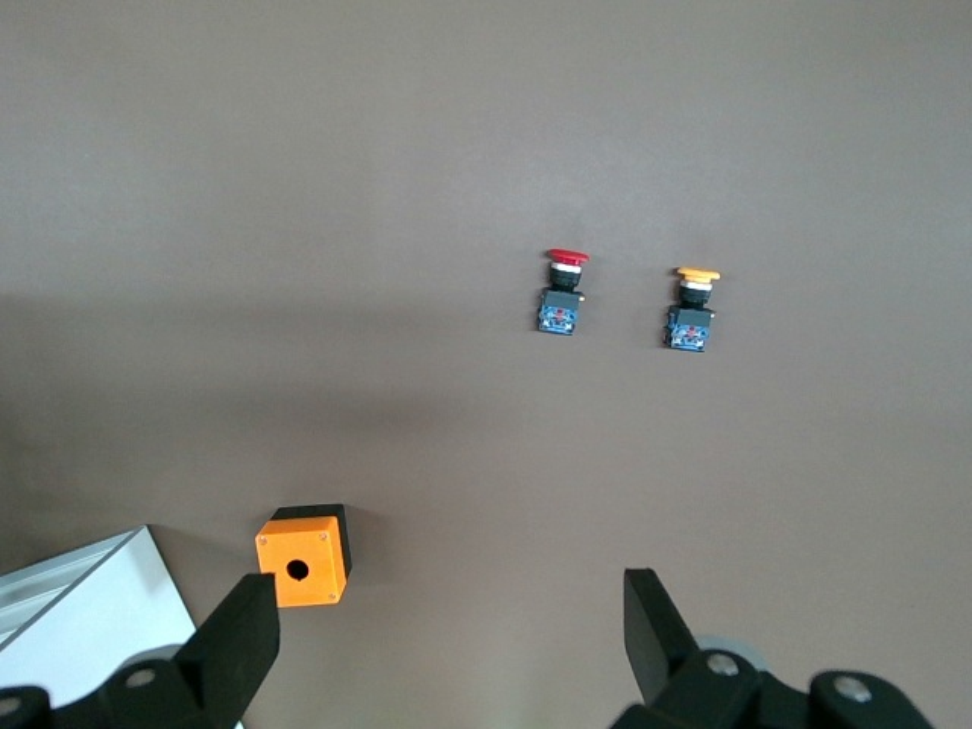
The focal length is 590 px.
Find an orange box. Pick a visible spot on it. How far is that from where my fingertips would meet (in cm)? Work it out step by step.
Where the fingertips would meet: at (450, 580), depth ≈ 16.4 cm
Orange box: at (301, 545), depth ≈ 55.9 cm
Forward = object depth - fingertip depth = 55.9 - 16.4 = 39.5 cm
Right of the fingertips ≈ -16.9 cm
Down from the fingertips ≈ 11.1 cm
Distance = sqrt(forward^2 + right^2 + down^2) = sqrt(39.5^2 + (-16.9)^2 + 11.1^2) = 44.4 cm
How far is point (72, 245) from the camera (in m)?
0.56
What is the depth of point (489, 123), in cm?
54.4
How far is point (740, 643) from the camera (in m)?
0.65
